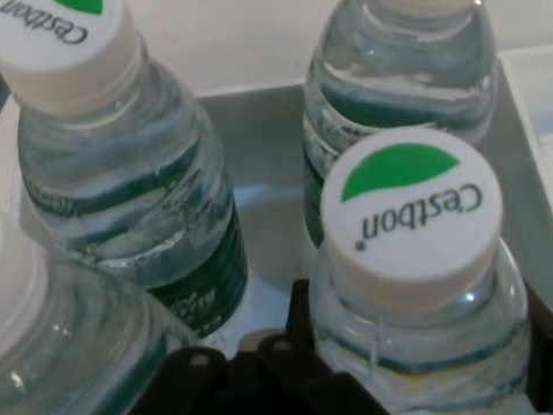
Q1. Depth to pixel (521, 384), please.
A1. 156 millimetres

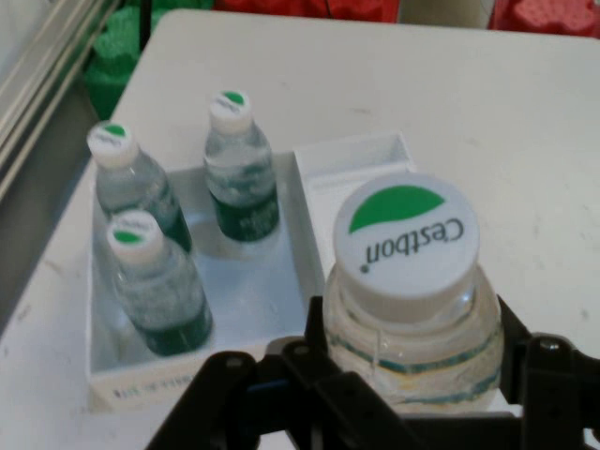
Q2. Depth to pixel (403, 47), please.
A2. 742 millimetres

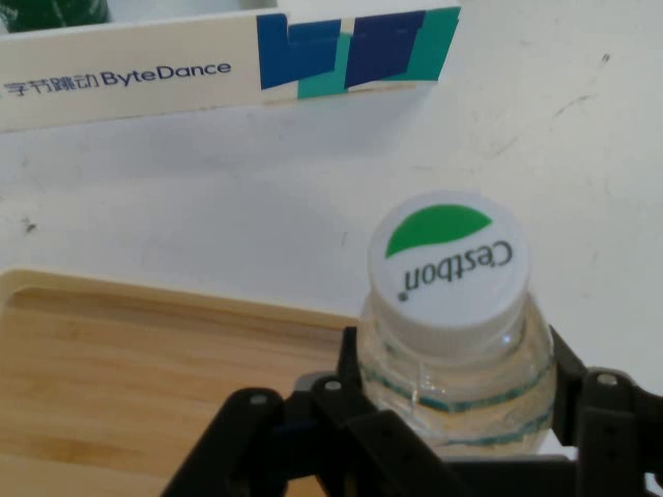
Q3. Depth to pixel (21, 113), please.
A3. 382 millimetres

